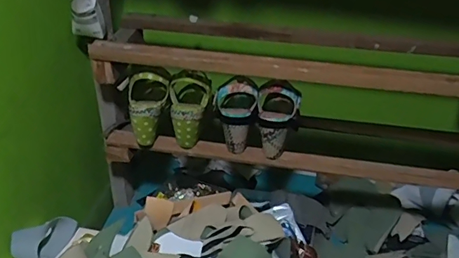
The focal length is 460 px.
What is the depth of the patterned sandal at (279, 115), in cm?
87.6
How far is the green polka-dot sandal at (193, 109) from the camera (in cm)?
89.6
